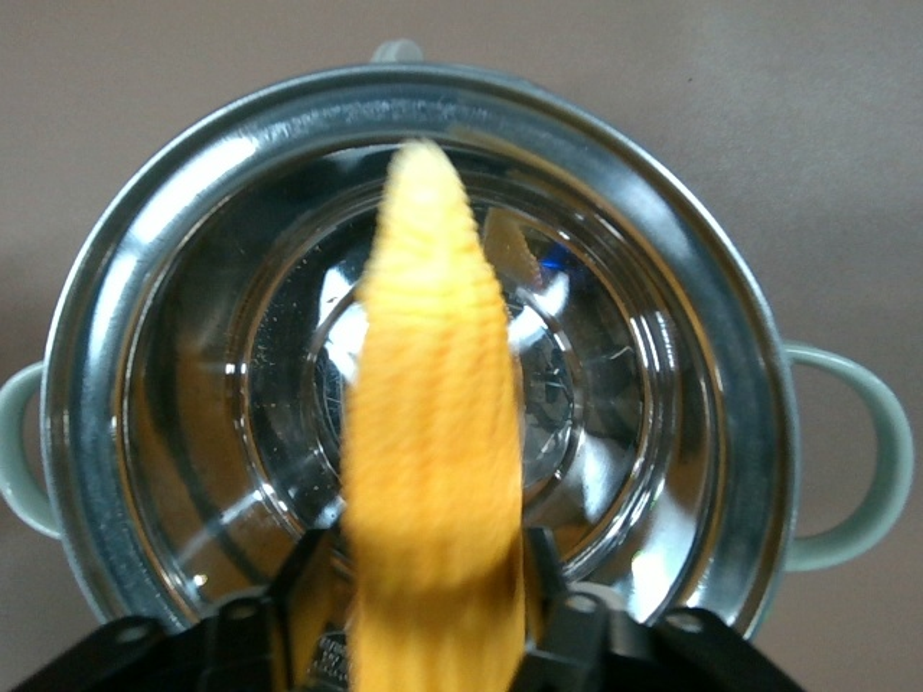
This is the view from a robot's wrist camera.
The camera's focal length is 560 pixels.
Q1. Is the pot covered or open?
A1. The pot is open, with no lid on it.

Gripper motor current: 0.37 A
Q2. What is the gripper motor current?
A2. 0.37 A

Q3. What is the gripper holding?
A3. A yellow ear of corn

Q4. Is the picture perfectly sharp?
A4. No, it's somewhat blurry

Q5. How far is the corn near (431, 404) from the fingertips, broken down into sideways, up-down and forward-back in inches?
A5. 0.0 in right / 1.7 in up / 0.2 in forward.

